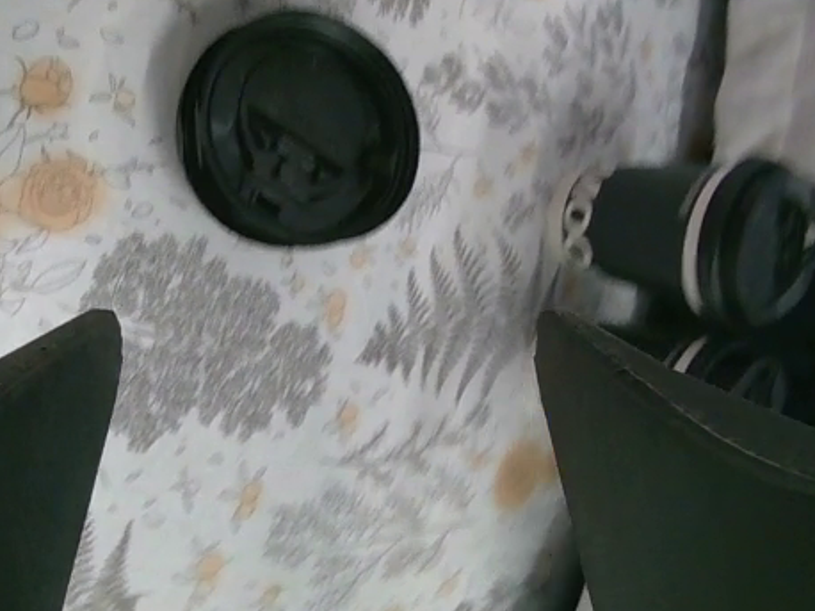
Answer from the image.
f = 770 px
How far into the scene is the round black lid at (298, 139), counting from the camera in cm? Round it.

30

Side of the round black lid at (298, 139) with respect to the end effector: left or right?

left

